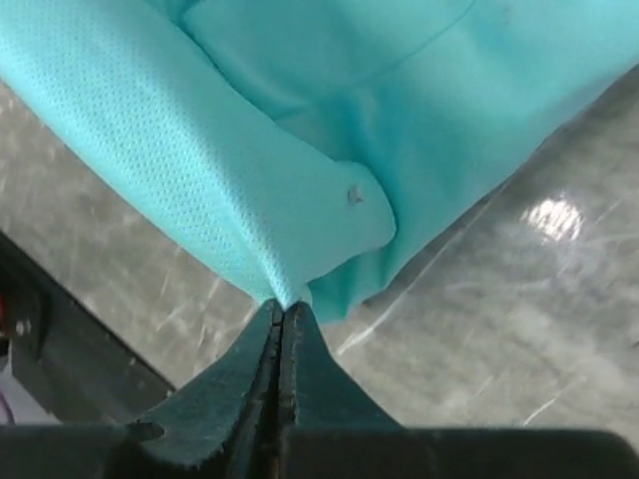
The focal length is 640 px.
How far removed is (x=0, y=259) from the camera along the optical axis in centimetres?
53.7

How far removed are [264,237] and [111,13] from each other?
73 millimetres

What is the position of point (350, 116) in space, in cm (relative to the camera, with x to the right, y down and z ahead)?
(1.3, -5.1, 26.5)

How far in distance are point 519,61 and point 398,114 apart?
0.051 m

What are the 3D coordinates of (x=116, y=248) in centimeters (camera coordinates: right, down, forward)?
(-14.1, 0.6, 43.6)

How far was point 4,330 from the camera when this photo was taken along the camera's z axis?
0.556 m

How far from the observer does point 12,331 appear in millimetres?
546

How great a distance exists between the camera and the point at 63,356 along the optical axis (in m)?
0.510

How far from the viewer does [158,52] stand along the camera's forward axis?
16.3 centimetres

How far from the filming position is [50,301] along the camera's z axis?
50.7 cm

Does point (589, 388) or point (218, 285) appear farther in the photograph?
point (218, 285)

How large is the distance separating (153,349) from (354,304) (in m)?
0.189

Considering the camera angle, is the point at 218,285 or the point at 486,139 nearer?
the point at 486,139

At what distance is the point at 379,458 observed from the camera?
3.3 cm

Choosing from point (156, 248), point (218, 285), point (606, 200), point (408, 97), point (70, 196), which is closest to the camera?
point (606, 200)

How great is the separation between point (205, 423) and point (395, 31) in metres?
0.211

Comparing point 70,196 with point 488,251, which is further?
point 70,196

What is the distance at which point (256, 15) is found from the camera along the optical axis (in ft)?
0.929

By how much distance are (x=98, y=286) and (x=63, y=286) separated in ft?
0.180

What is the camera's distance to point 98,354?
47.5 cm

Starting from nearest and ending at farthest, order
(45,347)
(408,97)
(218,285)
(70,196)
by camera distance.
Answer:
(408,97), (218,285), (70,196), (45,347)

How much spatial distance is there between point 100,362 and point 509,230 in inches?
13.39

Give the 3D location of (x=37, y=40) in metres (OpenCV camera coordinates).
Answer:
(-0.074, -0.052, 0.164)
